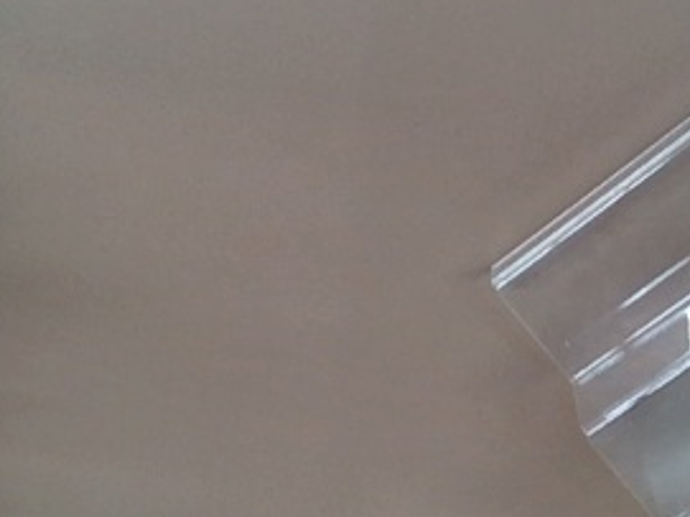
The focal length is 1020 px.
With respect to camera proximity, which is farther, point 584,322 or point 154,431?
point 154,431

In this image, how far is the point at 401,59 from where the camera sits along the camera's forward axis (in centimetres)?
56.5

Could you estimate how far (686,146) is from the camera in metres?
0.55

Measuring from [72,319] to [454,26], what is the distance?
0.980ft

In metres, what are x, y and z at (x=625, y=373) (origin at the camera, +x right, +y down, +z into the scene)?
(0.167, 0.069, 0.590)

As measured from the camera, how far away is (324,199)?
59.7cm

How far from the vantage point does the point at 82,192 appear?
62.1 centimetres

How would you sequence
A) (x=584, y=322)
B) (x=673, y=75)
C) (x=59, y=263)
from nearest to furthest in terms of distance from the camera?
(x=673, y=75) < (x=584, y=322) < (x=59, y=263)

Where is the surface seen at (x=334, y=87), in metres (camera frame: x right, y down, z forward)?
(-0.005, -0.097, 0.577)

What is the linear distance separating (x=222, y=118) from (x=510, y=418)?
0.25m

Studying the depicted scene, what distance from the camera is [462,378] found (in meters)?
0.62

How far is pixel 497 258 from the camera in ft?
1.94

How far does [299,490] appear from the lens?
66.4 centimetres

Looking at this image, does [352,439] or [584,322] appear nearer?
[584,322]

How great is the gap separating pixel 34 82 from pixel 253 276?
16.7 cm

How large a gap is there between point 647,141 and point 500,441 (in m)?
0.21

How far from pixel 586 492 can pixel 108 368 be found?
313 mm

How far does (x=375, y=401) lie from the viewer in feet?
2.08

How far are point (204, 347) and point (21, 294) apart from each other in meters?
0.12

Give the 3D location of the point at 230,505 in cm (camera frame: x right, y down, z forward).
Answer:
(-7.4, 16.3, 67.7)

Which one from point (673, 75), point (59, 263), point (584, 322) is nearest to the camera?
point (673, 75)

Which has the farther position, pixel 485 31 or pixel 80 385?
pixel 80 385

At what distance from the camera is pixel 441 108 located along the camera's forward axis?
56.9cm
